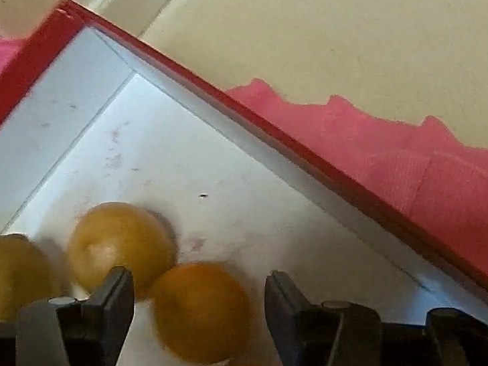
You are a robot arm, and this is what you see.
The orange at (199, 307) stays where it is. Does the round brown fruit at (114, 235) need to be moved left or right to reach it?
right

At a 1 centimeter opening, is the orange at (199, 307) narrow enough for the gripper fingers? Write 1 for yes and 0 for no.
0

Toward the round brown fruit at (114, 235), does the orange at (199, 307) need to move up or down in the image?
up

